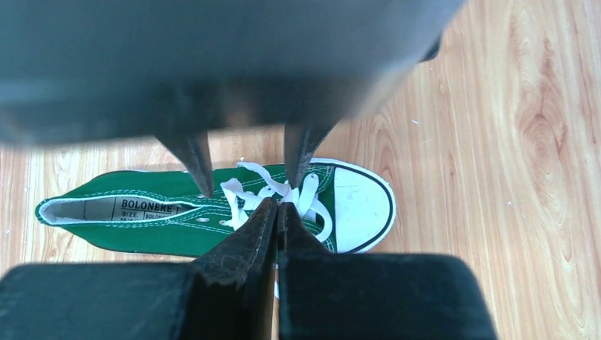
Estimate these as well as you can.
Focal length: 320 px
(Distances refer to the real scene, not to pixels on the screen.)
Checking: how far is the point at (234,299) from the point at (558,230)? roughly 39.0 centimeters
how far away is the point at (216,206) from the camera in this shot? roughly 22.2 centimeters
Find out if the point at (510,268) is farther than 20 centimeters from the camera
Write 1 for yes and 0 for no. 1
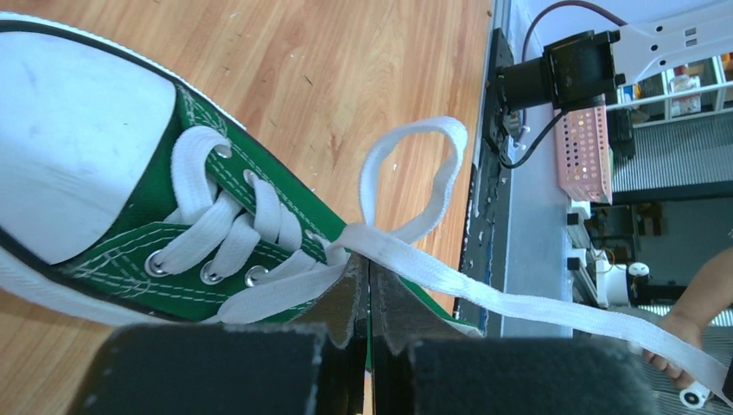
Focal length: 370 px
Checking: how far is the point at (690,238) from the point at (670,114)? roughly 133.1 centimeters
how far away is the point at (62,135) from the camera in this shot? roughly 9.9 centimeters
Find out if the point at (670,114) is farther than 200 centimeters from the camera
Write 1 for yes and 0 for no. 1
